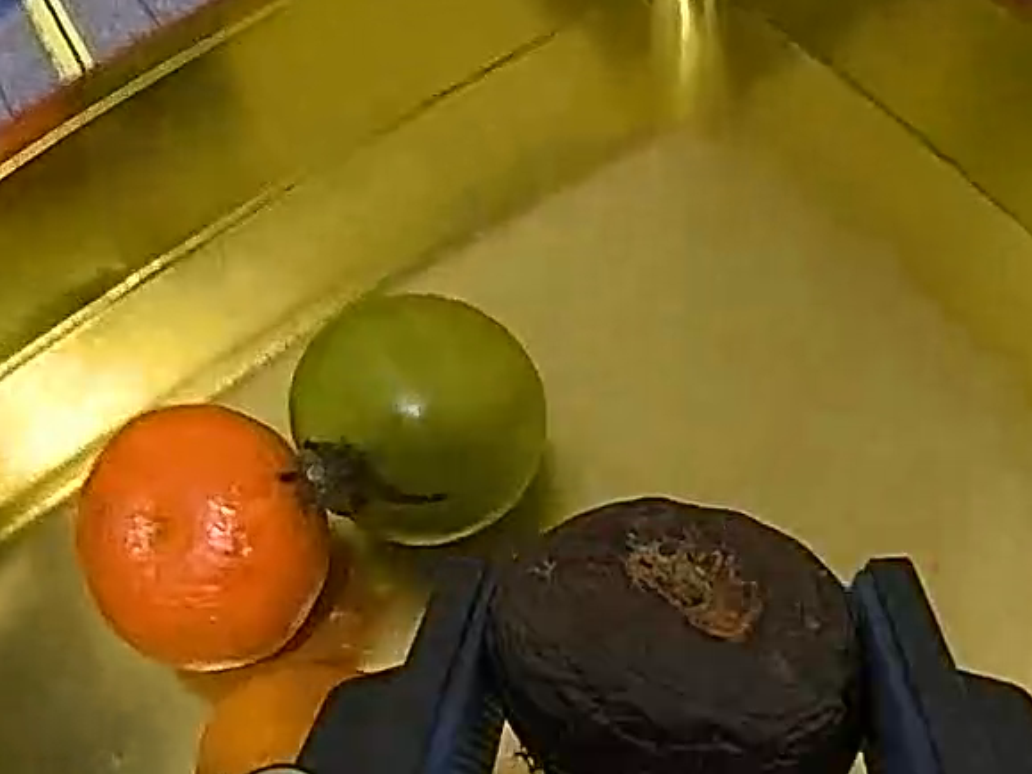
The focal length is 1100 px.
With respect to the picture, does the tray at pixel (838, 245) head down or up to reach the green fruit at pixel (412, 405)?
A. up
B. down
B
In this photo, which way must the tray at pixel (838, 245) travel vertically to reach the dark brown fruit at pixel (679, 662): up or down?
A. down
B. up
A
Quick check: is the green fruit at pixel (412, 405) too wide for fingers that open to 1.6 cm?
A. No
B. Yes
B
Seen from the wrist camera, is moving the tray at pixel (838, 245) toward the dark brown fruit at pixel (679, 662) a move to the right or to the left?
A. left
B. right
A
left or right: which way does the tray at pixel (838, 245) go to reach the green fruit at pixel (412, 405)?
A. right
B. left
B
So to get the tray at pixel (838, 245) to the dark brown fruit at pixel (679, 662), are we moving it closer to the camera or farther from the camera?
A. closer
B. farther
A
depth check: moving the dark brown fruit at pixel (679, 662) to the green fruit at pixel (412, 405), does it go closer to the camera or farther from it?
A. closer
B. farther
B
